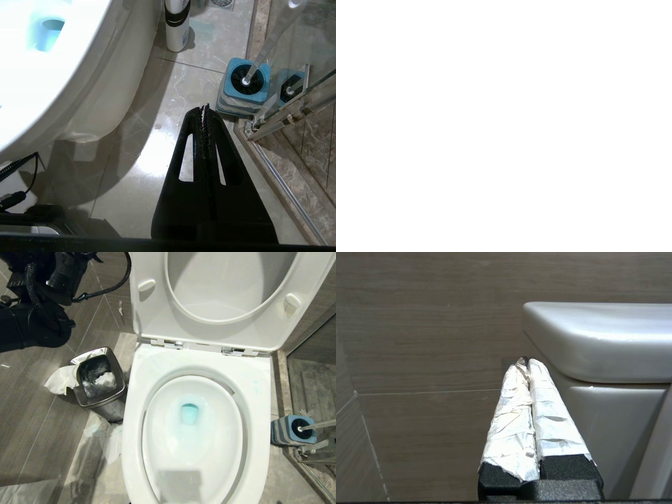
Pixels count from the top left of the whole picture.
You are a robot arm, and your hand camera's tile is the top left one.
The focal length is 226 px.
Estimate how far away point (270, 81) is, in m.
0.512
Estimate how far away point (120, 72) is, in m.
0.574
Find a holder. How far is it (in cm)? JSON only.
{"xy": [245, 88], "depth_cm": 52.9}
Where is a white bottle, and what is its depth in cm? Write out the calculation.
Location: (176, 24)
Edges: (165, 25), (189, 25)
Apparent size = 189 - 165 = 24 px
Physical size ≈ 6.8 cm
Distance from the camera = focal length × physical size / apparent size = 226 × 6.8 / 24 = 64.0 cm
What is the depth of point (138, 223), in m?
0.605
